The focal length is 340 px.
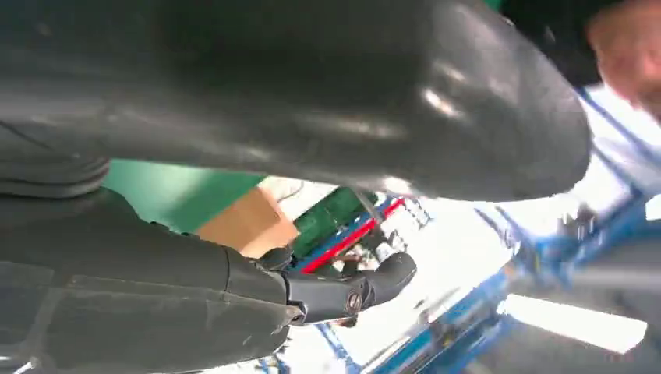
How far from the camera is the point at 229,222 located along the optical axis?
81.1cm
